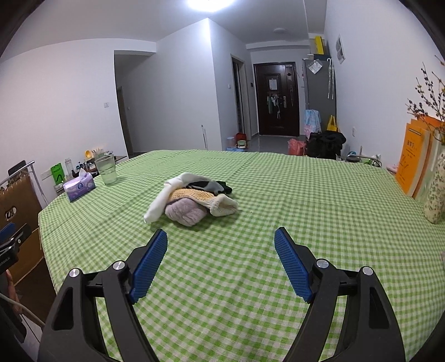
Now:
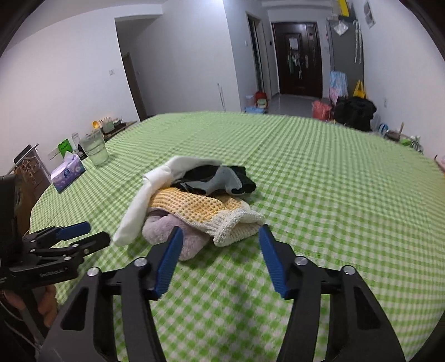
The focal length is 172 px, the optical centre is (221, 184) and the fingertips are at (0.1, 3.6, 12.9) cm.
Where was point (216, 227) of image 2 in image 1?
[211, 203]
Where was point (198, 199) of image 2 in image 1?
[200, 192]
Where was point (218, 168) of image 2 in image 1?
[209, 182]
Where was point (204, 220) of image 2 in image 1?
[205, 200]
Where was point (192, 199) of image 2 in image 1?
[197, 191]
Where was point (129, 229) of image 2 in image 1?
[156, 211]
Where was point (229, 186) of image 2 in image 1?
[216, 189]
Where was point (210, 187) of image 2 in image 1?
[205, 189]
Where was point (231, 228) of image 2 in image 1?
[218, 203]
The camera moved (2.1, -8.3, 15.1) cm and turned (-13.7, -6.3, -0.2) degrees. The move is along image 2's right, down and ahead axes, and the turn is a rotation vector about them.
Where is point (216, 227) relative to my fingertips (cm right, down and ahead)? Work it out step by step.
In image 1: (211, 203)
Lens distortion: small
Corrected for the turn = (211, 203) rotated by (13.7, 6.3, 0.2) degrees = (230, 162)
Disparity in y = 162 - 227 = -65 px
Pixels from centre = 162 - 184 = -22 px
Depth = (focal length * move down - pixels from centre * move ahead) / disparity = (172 * (-8.3) - (-22) * 15.1) / (-65) = (-1427.6 - (-332.2)) / (-65) = -1095.4 / (-65) = 16.9 cm
Right of the camera ≈ -0.5 cm
Down from the camera ≈ 4.4 cm
Offset = (right, down, depth) - fingertips = (-0.5, 4.4, 16.9) - (0.1, 3.6, 12.9) = (-0.6, 0.8, 4.0) cm
Between the fingers? no
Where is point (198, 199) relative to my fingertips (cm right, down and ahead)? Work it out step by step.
In image 1: (200, 192)
Lens distortion: small
Corrected for the turn = (200, 192) rotated by (13.7, 6.3, 0.2) degrees = (219, 150)
Disparity in y = 150 - 199 = -49 px
Pixels from centre = 150 - 184 = -34 px
Depth = (focal length * move down - pixels from centre * move ahead) / disparity = (172 * (-8.3) - (-34) * 15.1) / (-49) = (-1427.6 - (-513.4)) / (-49) = -914.2 / (-49) = 18.7 cm
Right of the camera = (x - centre x) * depth / focal length = (198 - 221) * 18.7 / 172 = -2.5 cm
Down from the camera = (y - centre y) * depth / focal length = (199 - 184) * 18.7 / 172 = 1.6 cm
Offset = (right, down, depth) - fingertips = (-2.5, 1.6, 18.7) - (0.1, 3.6, 12.9) = (-2.6, -2.0, 5.8) cm
Between the fingers? no
